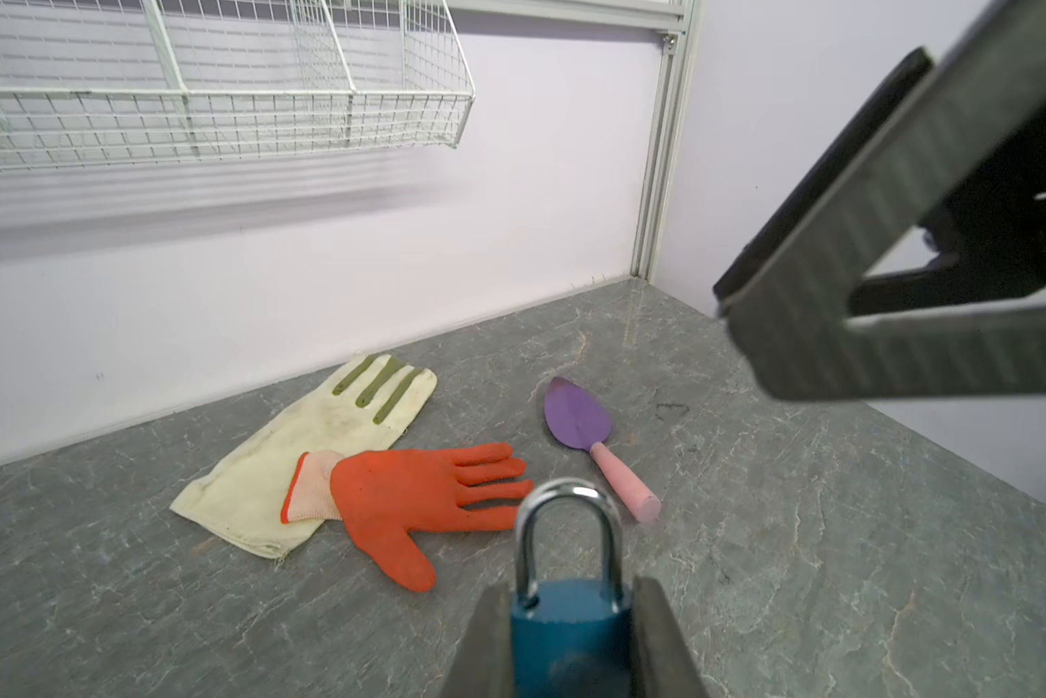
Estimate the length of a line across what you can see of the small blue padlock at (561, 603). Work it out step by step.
True size: about 2.2 cm
Edge pixels: (513, 603), (630, 603)
Size in pixels = 630 - 513 = 117 px
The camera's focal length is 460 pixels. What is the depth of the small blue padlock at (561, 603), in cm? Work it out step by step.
Distance from the camera = focal length * true size / size in pixels = 460 * 2.2 / 117 = 8.6 cm
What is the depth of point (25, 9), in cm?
34.2
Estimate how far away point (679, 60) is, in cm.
73.6
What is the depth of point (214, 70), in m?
0.423
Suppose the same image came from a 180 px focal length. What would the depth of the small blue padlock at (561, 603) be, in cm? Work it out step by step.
Distance from the camera = focal length * true size / size in pixels = 180 * 2.2 / 117 = 3.4 cm
